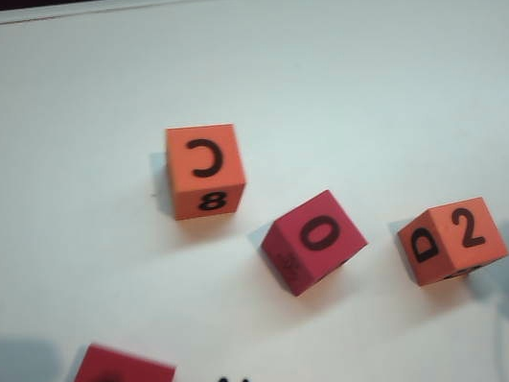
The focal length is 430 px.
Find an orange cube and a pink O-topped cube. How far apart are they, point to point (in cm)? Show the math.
Orange cube: at (204, 163), depth: about 30.8 cm
Pink O-topped cube: at (311, 240), depth: about 30.3 cm
Offset across the image: about 9.3 cm
Depth offset = 30.8 - 30.3 = 0.5 cm
Distance = sqrt(offset across the image^2 + depth offset^2) = sqrt(9.3^2 + 0.5^2) = 9.3 cm
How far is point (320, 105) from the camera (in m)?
0.417
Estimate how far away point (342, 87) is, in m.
0.431
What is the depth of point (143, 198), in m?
0.342
